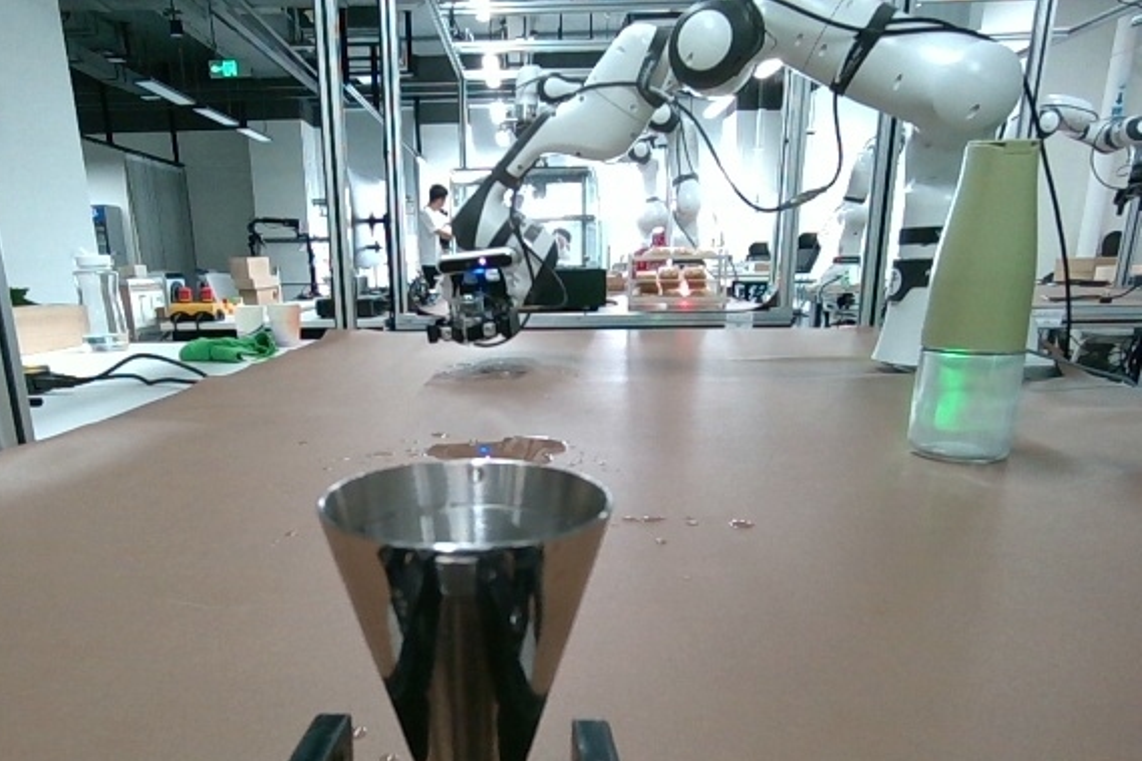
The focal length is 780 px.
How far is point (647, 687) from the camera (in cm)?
29.1
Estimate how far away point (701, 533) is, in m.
0.453
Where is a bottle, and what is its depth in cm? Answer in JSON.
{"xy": [970, 374], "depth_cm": 58.3}
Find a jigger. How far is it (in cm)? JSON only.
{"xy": [462, 555], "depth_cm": 10.5}
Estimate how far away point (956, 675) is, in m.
0.296
